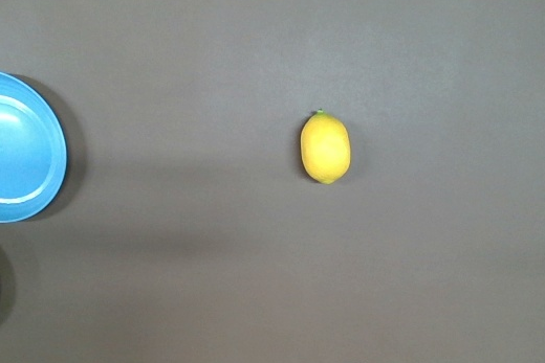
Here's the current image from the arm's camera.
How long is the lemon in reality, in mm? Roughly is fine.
87 millimeters

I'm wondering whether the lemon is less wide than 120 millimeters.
yes

